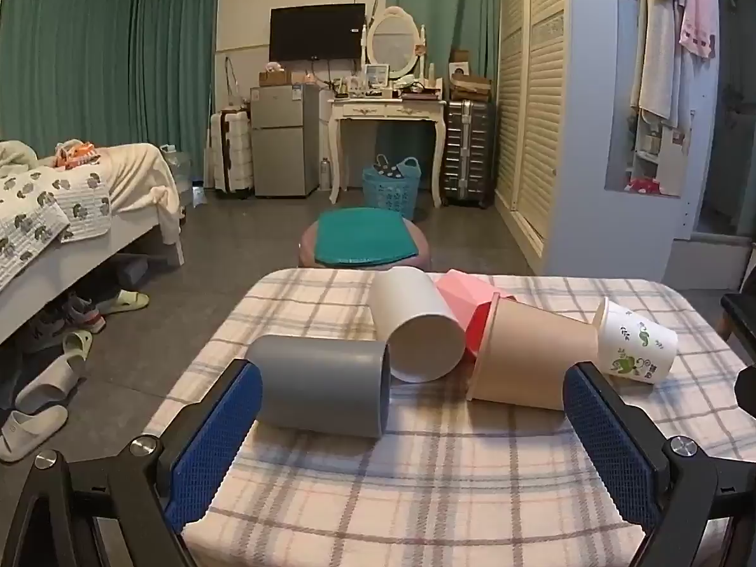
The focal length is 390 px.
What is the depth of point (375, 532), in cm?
19.3
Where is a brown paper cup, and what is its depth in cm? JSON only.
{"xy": [529, 347], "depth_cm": 26.6}
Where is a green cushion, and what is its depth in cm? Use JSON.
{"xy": [349, 235], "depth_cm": 76.4}
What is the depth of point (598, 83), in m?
1.214
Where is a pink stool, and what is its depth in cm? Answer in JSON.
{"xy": [307, 246], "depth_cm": 71.6}
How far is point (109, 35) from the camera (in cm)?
220.0
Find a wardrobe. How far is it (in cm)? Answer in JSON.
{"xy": [572, 183], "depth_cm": 137.4}
